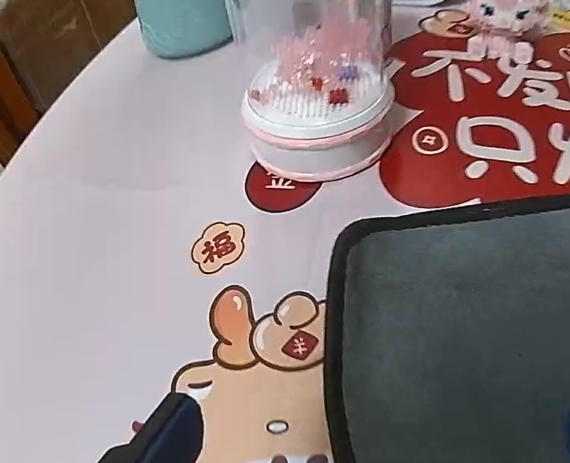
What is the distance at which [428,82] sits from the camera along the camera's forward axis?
1.206 ft

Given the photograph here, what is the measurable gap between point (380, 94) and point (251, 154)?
0.106 metres

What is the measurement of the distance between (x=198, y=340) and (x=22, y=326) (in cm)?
14.8

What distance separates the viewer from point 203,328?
0.264 metres

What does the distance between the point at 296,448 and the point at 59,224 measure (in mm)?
258

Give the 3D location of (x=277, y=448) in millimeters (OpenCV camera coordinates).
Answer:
(-7, 107, 213)

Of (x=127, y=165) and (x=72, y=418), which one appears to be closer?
(x=72, y=418)

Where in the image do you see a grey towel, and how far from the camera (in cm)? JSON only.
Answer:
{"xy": [540, 356], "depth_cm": 20.1}

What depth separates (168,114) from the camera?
40.1 cm

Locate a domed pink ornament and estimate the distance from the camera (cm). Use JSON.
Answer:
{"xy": [315, 63], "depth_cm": 27.9}

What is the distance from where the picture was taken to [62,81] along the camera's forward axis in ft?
3.954

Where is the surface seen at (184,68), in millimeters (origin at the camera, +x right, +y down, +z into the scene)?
(-108, -167, 449)

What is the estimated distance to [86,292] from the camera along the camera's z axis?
29.8 cm

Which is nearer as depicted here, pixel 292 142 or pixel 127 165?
pixel 292 142

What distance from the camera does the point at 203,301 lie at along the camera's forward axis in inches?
10.83

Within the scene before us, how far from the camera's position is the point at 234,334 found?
0.257 m

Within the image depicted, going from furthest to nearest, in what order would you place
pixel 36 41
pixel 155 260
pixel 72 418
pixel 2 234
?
pixel 36 41 → pixel 2 234 → pixel 155 260 → pixel 72 418

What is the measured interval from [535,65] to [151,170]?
350 millimetres

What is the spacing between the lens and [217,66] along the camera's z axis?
43.6cm
